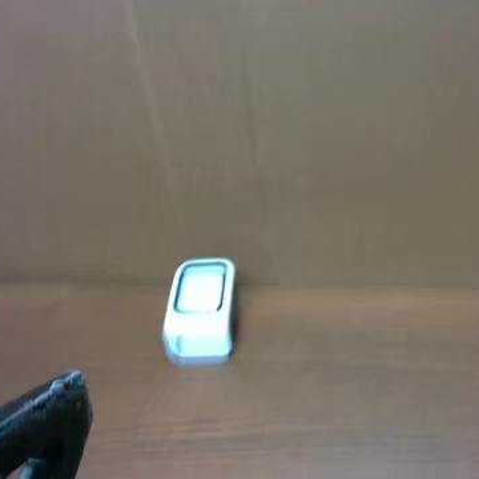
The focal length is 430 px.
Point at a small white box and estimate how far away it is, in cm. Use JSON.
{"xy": [200, 308], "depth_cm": 60.2}
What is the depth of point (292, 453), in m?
0.481
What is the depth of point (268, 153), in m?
0.611
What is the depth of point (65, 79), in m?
0.603
